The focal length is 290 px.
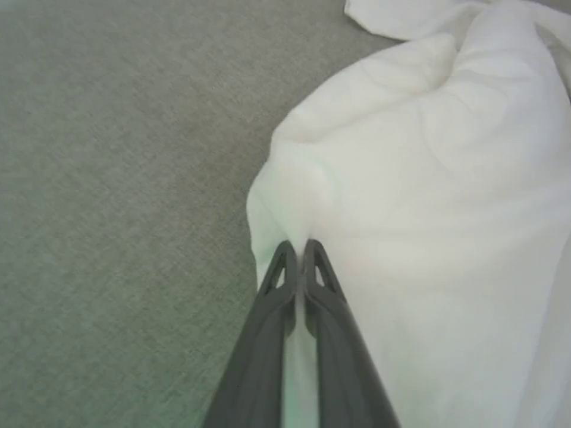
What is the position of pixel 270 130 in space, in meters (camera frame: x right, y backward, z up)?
(-0.008, -0.163, 0.046)

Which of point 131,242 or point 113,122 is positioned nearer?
point 131,242

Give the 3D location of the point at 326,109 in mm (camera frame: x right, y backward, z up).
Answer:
(23, -159, 58)

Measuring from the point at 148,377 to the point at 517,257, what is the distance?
18.7 centimetres

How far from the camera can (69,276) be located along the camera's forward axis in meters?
0.12

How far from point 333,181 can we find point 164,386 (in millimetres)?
109

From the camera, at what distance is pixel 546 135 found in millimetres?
170

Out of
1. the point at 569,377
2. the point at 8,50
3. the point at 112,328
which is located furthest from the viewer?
the point at 8,50

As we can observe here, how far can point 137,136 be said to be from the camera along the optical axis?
0.499 feet

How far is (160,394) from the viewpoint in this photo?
0.12 m

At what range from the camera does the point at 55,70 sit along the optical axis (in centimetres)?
16.3

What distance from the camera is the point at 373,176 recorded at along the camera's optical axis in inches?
5.80

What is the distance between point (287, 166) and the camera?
128mm

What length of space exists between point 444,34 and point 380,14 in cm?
5.1

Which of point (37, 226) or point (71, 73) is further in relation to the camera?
point (71, 73)

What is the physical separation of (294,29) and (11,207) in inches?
7.40

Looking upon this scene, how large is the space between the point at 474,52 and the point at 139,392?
10.13 inches

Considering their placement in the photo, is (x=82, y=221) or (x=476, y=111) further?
(x=476, y=111)

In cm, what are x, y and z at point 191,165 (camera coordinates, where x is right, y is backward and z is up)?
(-4.6, -14.9, 2.4)

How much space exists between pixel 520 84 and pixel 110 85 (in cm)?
24.4

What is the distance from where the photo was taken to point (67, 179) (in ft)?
0.46

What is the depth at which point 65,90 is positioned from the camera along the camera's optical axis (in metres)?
0.16

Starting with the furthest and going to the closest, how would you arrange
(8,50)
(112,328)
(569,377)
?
1. (8,50)
2. (569,377)
3. (112,328)
